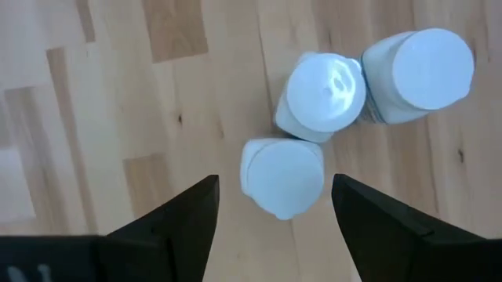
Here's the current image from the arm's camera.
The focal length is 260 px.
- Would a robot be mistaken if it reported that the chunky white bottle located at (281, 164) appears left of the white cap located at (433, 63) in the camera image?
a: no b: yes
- a: no
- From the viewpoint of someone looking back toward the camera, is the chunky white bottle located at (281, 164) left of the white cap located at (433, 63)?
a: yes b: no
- b: no
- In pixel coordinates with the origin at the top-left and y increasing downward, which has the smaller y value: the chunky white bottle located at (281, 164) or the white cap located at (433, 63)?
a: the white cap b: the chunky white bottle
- a: the white cap
